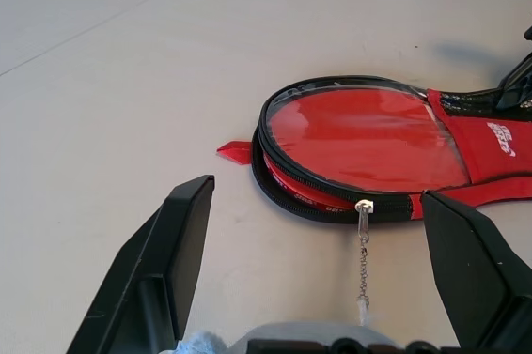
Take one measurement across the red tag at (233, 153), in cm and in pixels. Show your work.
True size ≈ 2.5 cm
Endpoints: (217, 153), (250, 153)
Size in the image = 250 - 217 = 33 px
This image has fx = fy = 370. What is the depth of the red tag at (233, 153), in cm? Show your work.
Distance from the camera = focal length · true size / size in the image = 370 · 2.5 / 33 = 28.0 cm
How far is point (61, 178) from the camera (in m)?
0.269
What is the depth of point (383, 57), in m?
0.406
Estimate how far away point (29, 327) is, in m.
0.192
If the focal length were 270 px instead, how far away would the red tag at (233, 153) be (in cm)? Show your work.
Distance from the camera = focal length · true size / size in the image = 270 · 2.5 / 33 = 20.5 cm
